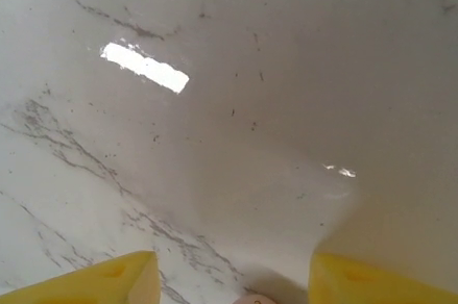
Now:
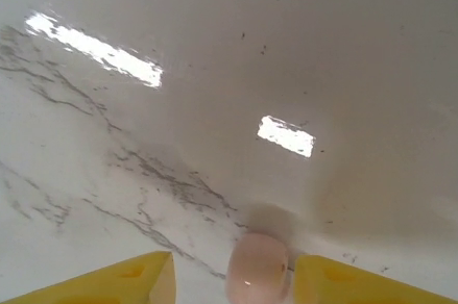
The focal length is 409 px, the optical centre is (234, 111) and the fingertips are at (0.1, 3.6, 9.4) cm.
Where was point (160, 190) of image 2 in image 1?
[170, 250]
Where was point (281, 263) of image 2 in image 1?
out of view
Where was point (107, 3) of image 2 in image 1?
[110, 81]
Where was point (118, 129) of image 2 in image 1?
[129, 192]
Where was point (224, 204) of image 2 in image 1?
[231, 268]
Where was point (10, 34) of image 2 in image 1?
[33, 107]
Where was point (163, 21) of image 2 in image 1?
[159, 98]
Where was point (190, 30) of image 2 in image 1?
[184, 106]
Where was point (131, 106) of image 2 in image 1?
[139, 172]
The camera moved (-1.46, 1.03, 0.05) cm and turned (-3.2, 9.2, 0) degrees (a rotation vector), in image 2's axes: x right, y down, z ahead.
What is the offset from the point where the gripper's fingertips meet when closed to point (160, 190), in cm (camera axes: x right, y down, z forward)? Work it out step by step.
Match in image 1: (170, 250)
Lens distortion: small
Without the rotation = (170, 250) rotated by (3.2, -9.2, 0) degrees = (102, 230)
Disparity in x = 102 − 160 = -58 px
Pixels from centre = 102 − 234 = -132 px
Depth = (focal length × move right − pixels from centre × move ahead) / disparity = (409 × (-1.46) − (-132) × 0.05) / (-58) = (-597.14 − (-6.6)) / (-58) = -590.54 / (-58) = 10.2 cm
Right of the camera = (x − centre x) × depth / focal length = (160 − 234) × 10.2 / 409 = -1.8 cm
Down from the camera = (y − centre y) × depth / focal length = (190 − 111) × 10.2 / 409 = 2.0 cm
Offset = (right, down, depth) − fingertips = (-1.8, 2.0, 10.2) − (0.1, 3.6, 9.4) = (-1.9, -1.6, 0.8) cm
If I closed now, would that point be between the fingertips? maybe
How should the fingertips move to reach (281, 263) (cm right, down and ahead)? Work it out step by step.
Match in image 1: out of view, so can't triangulate
Depth ≈ 9.8 cm
Right of the camera = (x − centre x) × depth / focal length = (281 − 234) × 9.8 / 409 = 1.1 cm
Down from the camera = (y − centre y) × depth / focal length = (263 − 111) × 9.8 / 409 = 3.6 cm
Offset = (right, down, depth) − fingertips = (1.1, 3.6, 9.8) − (0.1, 3.6, 9.4) = (1.0, 0.0, 0.4) cm
If I closed now, would that point be between the fingertips? yes
